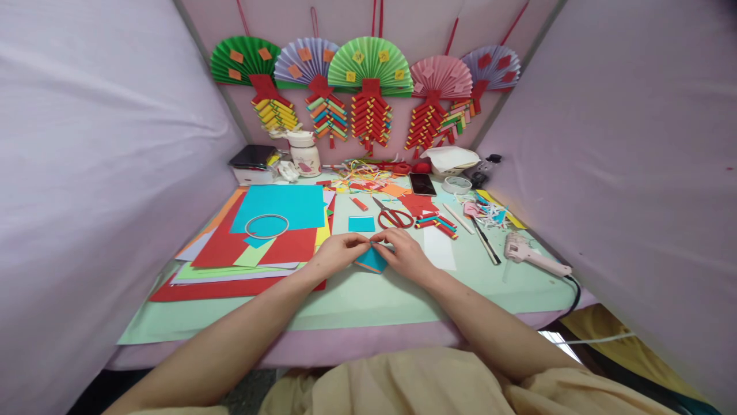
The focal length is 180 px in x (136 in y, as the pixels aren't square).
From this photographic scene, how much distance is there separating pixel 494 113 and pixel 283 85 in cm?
60.8

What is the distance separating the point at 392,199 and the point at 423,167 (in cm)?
22.2

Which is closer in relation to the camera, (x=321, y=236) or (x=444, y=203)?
(x=321, y=236)

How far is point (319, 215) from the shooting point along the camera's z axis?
1.495 feet

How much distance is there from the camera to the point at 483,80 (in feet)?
1.572

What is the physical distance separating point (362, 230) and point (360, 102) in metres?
0.431

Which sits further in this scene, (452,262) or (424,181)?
(424,181)

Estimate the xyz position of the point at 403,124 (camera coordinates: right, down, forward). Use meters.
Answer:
(0.094, -0.340, 0.571)

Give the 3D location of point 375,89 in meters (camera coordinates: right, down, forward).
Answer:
(0.006, -0.381, 0.453)

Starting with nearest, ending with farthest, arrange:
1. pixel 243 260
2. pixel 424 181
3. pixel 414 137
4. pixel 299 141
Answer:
pixel 243 260
pixel 299 141
pixel 414 137
pixel 424 181

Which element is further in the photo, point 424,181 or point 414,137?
point 424,181

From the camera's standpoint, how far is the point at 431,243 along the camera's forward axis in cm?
42.0

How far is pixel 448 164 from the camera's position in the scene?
0.624 meters

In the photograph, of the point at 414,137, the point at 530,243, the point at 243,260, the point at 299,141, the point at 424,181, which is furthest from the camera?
the point at 424,181

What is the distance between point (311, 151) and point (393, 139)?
0.270m

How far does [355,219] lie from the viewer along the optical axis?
1.518 ft

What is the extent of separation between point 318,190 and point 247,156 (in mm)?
289

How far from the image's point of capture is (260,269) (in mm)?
334

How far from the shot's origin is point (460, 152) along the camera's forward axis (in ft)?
2.049

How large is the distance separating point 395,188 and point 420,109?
303mm

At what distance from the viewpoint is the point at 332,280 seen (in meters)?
0.332

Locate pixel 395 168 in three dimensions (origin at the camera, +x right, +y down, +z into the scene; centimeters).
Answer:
(8.2, -18.0, 64.6)

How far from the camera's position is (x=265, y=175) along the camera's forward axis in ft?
1.732
